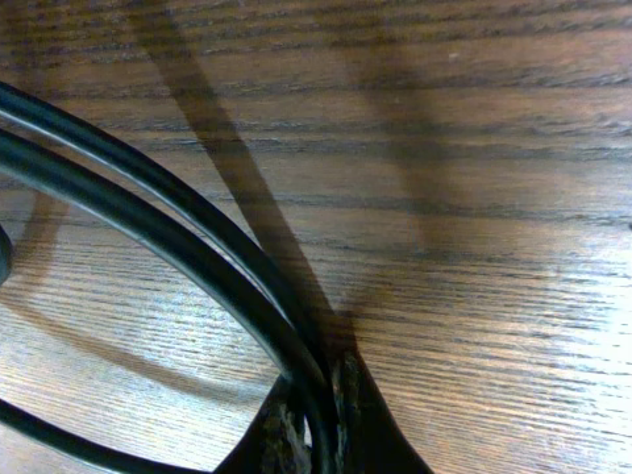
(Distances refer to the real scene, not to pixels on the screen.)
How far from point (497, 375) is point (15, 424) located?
0.577 ft

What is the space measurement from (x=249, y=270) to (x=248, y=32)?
0.045 meters

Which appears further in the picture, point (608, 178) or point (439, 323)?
point (439, 323)

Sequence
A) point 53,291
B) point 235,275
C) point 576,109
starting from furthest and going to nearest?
point 53,291 → point 235,275 → point 576,109

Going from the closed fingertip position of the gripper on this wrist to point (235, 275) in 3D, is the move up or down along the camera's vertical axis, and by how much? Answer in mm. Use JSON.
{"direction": "up", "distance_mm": 27}

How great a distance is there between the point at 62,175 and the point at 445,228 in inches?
2.62

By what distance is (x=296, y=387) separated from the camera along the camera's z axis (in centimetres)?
8.1

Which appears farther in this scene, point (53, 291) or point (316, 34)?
point (53, 291)

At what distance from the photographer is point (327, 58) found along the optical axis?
71mm

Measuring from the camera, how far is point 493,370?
0.282 ft

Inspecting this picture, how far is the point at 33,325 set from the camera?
0.138 metres

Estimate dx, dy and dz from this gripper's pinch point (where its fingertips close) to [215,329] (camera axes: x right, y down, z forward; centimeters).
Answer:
(-2.6, -1.1, 1.4)

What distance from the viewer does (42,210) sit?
11.2 centimetres

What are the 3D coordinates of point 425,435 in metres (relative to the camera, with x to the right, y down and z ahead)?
(0.026, 0.046, 0.100)

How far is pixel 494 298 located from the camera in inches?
3.12

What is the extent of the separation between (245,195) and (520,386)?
6.8 cm

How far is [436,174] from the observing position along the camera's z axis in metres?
0.073

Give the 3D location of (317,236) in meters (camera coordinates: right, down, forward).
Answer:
(0.000, 0.000, 0.086)

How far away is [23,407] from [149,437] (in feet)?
0.206

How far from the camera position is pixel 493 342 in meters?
0.083

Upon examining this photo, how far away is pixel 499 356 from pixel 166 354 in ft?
0.285

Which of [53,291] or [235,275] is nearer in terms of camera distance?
[235,275]

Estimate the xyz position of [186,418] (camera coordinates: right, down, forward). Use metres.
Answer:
(-0.040, 0.055, 0.131)

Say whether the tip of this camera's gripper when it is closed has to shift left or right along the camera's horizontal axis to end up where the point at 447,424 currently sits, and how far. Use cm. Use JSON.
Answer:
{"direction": "right", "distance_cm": 2.9}

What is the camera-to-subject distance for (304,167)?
3.19 inches

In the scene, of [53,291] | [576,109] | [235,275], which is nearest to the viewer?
[576,109]

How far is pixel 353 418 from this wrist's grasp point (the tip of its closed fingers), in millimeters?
26
